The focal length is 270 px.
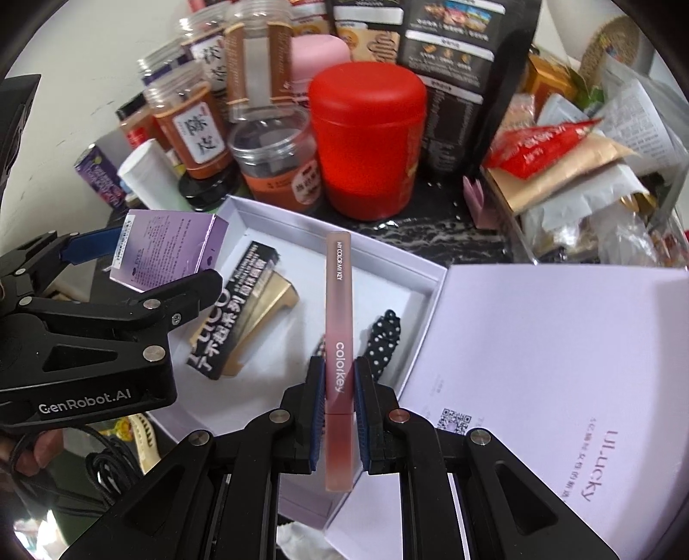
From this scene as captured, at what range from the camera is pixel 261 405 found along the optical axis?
220 millimetres

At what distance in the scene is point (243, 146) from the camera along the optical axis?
20.0 cm

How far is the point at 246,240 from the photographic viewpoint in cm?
28.5

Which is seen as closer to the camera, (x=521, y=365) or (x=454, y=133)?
(x=521, y=365)

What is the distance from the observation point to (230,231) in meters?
0.268

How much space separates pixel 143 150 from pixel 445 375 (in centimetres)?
35.0

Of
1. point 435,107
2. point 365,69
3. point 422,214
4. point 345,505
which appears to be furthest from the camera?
point 422,214

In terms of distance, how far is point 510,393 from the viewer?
111 mm

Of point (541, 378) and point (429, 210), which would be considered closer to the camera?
point (541, 378)

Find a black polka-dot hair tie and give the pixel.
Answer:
(386, 340)

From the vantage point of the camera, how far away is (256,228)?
281 mm

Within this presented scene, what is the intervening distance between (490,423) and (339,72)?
27.0 cm

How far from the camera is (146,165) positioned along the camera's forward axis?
0.206 meters

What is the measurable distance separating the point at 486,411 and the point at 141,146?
0.391m

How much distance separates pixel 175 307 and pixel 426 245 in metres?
0.245

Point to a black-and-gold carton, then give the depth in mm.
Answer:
(241, 310), 192 mm

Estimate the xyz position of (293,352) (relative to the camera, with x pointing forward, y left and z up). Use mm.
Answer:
(235, 42, -53)

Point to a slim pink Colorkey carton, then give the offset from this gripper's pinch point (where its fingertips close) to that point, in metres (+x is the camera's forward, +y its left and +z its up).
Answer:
(338, 328), offset (-0.009, 0.001, 0.021)

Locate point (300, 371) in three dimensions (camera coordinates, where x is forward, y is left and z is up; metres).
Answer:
(0.229, 0.035, -0.069)

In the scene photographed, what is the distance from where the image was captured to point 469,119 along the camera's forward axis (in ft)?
0.637
